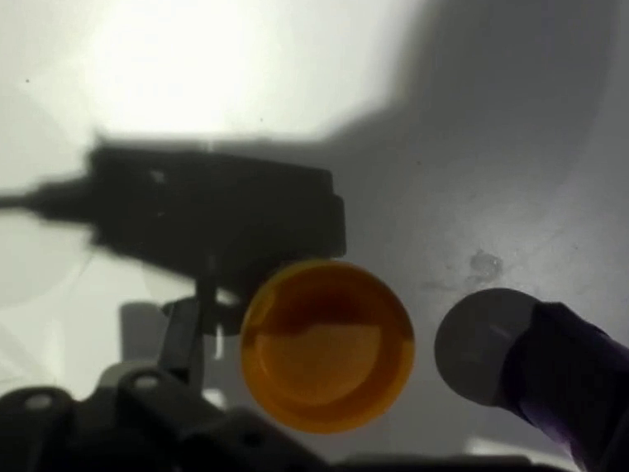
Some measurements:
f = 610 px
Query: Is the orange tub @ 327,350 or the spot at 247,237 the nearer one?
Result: the orange tub @ 327,350
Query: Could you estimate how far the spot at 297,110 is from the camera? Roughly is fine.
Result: ~8 inches
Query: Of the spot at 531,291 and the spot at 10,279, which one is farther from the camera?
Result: the spot at 531,291
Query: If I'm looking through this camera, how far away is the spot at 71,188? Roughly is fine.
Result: ~8 inches
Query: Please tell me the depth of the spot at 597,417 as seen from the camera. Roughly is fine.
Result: ~5 inches
